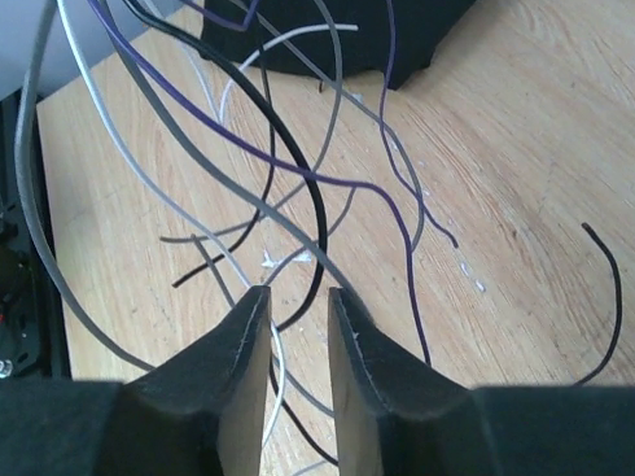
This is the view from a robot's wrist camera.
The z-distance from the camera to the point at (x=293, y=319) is 13.5 inches.
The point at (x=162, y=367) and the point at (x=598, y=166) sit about 12.9 inches from each other.
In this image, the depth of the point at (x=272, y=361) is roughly 13.5 inches.
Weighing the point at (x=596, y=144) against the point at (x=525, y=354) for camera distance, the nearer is the point at (x=525, y=354).
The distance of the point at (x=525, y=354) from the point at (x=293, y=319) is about 5.7 inches.
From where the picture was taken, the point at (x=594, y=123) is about 13.5 inches away.
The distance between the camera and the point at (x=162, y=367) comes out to 3.4 inches.
